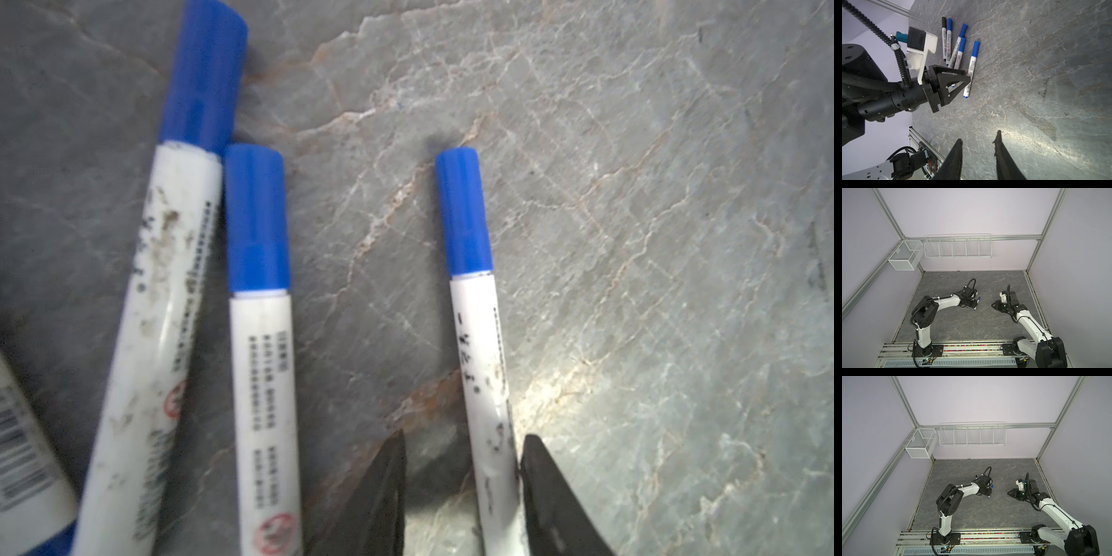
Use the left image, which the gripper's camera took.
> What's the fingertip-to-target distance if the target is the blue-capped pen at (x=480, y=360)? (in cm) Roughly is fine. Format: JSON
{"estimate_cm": 3}
